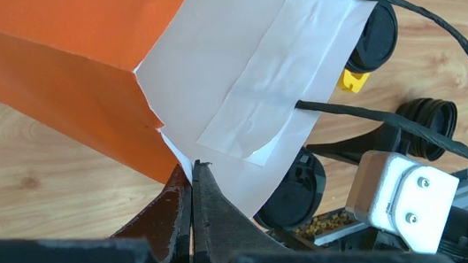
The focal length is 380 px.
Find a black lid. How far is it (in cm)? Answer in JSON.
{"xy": [287, 212], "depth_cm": 37.2}
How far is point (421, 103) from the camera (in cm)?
56.7
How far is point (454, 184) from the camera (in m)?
0.20
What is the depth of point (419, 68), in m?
0.61
